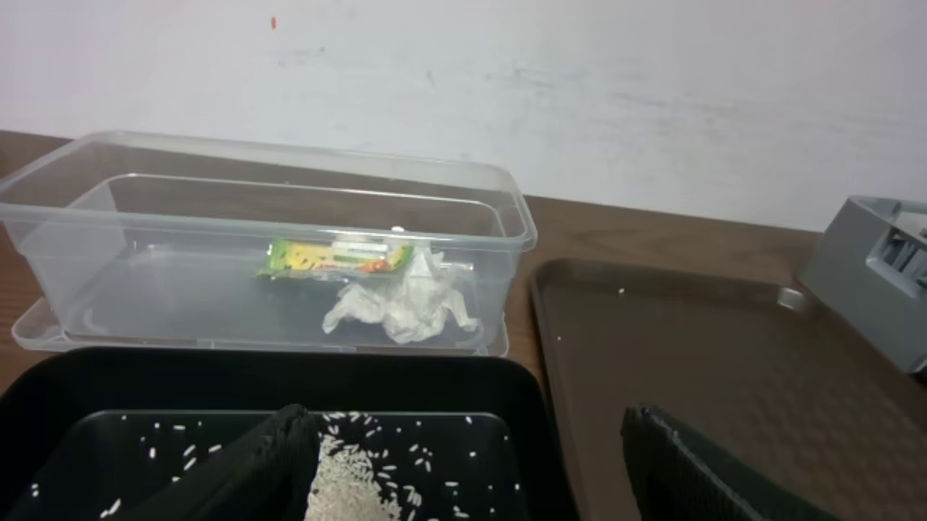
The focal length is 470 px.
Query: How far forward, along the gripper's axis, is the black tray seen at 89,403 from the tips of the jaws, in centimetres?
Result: About 12.8 centimetres
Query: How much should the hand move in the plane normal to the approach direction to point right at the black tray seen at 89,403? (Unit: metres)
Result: 0.212 metres to the left, 0.114 metres down
